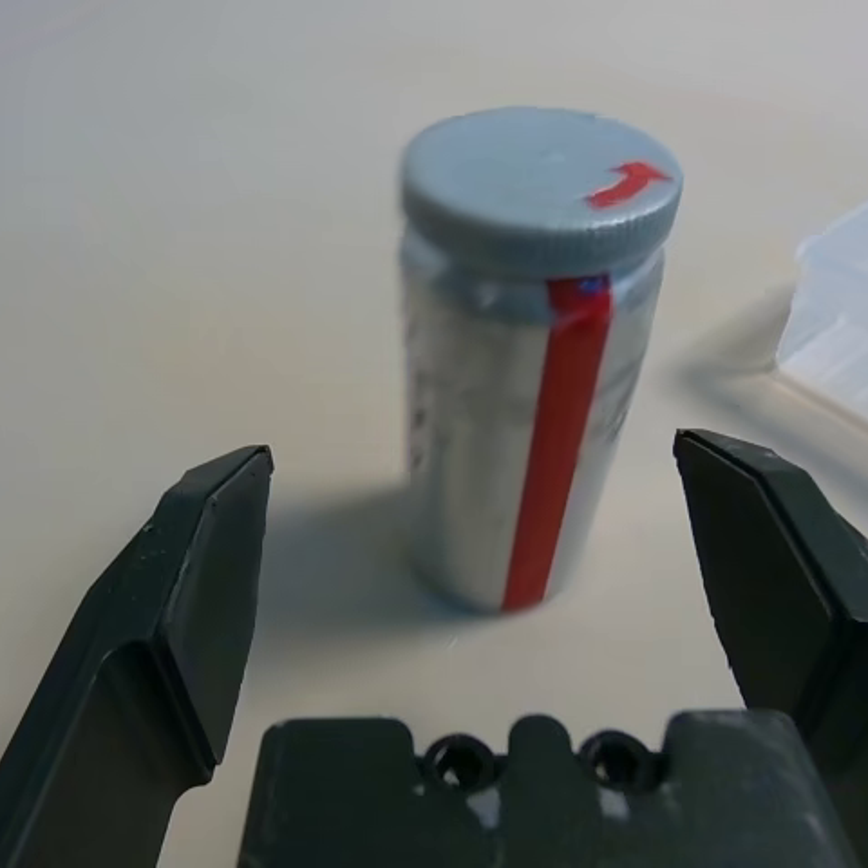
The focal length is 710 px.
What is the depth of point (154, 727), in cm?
8.2
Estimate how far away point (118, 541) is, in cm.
19.6
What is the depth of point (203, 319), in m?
0.268
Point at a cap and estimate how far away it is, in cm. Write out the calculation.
Position in the image: (519, 190)
Opposite edges: (402, 192), (680, 192)
Size in the image = 680 − 402 = 278 px
Physical size ≈ 5.0 cm
Depth = focal length × physical size / size in the image = 710 × 5.0 / 278 = 12.8 cm
